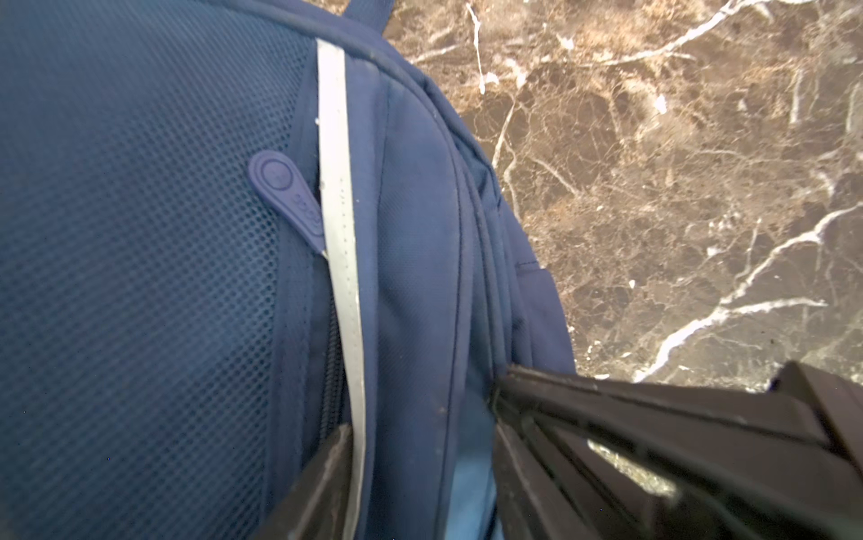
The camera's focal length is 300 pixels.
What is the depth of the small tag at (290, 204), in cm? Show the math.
Physical size: about 1.1 cm
Edge pixels: (281, 214), (308, 187)
Apparent size = sqrt((308 - 281)^2 + (214 - 187)^2) = 38 px
Depth = focal length * physical size / apparent size = 300 * 1.1 / 38 = 8.7 cm
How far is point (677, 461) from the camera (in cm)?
6.8
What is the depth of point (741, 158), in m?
0.216
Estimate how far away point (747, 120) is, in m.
0.219
